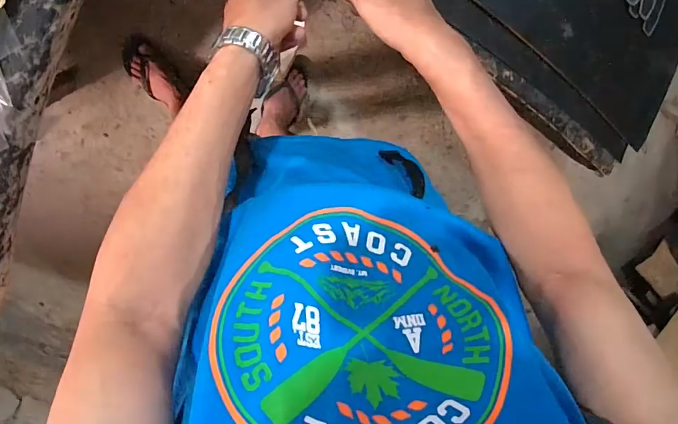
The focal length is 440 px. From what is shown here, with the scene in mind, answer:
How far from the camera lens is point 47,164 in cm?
111.4

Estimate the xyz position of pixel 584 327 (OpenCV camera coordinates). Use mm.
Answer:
(177, 82, 268)

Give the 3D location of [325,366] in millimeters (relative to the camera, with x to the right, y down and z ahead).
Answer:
(-6, 85, 231)

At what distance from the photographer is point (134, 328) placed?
0.262 m

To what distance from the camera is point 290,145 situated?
1.744ft

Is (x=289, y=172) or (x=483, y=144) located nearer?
(x=483, y=144)

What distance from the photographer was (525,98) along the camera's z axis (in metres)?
0.523

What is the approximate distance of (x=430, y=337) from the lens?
0.265 meters

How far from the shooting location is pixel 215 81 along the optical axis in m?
0.317

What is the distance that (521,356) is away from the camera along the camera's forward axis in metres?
0.227

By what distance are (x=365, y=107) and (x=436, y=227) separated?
0.961 m

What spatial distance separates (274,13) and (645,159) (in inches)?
79.03

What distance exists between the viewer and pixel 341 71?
1180mm

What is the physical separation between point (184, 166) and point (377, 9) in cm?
21.1

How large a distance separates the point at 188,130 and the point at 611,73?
56.7cm

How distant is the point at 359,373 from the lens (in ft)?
0.770

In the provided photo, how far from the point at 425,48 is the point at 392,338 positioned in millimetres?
231

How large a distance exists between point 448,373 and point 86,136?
4.052ft

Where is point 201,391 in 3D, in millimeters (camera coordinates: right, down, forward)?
(-69, 94, 205)
